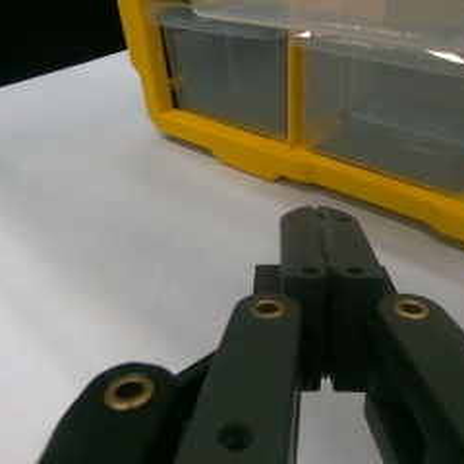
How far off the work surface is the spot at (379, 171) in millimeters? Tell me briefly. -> Its height is 29 mm.
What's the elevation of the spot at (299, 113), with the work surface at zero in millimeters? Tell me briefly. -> Its height is 51 mm.
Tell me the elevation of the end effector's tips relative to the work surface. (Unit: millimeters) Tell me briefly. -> The drop is 81 mm.
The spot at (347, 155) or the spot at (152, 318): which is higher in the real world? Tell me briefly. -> It's the spot at (347, 155).
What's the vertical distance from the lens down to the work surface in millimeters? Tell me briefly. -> It's 156 mm up.
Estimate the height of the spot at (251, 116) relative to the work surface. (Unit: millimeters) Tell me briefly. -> It's 38 mm up.
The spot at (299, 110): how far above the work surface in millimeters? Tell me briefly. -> It's 53 mm up.
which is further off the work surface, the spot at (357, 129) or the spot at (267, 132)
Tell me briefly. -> The spot at (357, 129) is higher.
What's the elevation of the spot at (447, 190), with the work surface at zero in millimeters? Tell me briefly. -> Its height is 32 mm.
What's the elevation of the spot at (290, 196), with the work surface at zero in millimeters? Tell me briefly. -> Its height is 0 mm.
